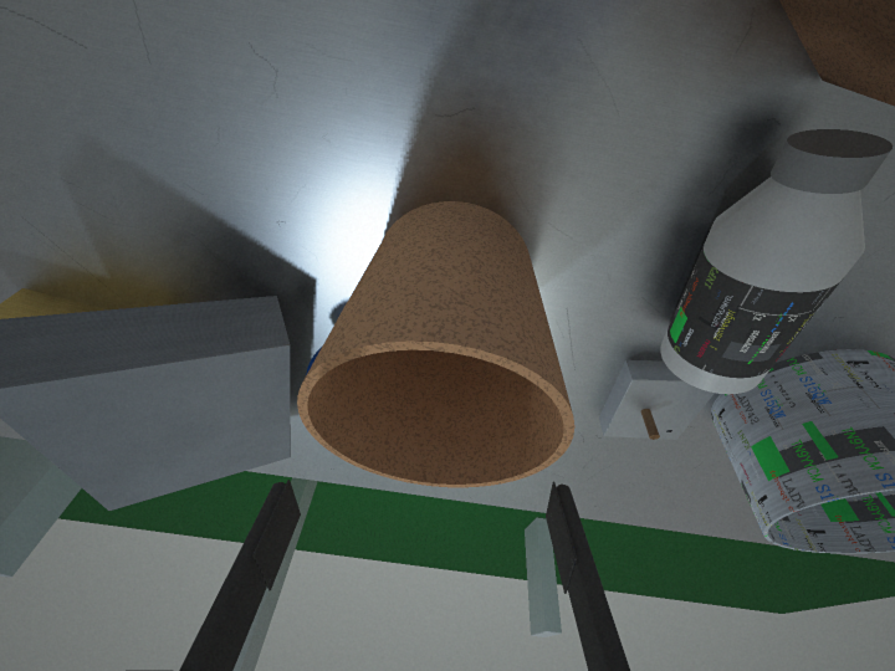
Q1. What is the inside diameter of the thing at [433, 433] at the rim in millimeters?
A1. 104

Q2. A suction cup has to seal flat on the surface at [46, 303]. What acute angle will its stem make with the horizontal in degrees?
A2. 0

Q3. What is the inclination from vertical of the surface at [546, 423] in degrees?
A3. 4

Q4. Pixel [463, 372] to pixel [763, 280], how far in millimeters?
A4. 155

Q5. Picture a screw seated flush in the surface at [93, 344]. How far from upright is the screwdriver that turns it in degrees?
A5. 90

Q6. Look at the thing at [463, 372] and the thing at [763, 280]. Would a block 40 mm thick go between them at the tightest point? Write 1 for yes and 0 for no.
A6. 1

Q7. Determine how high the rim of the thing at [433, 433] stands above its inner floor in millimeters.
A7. 108

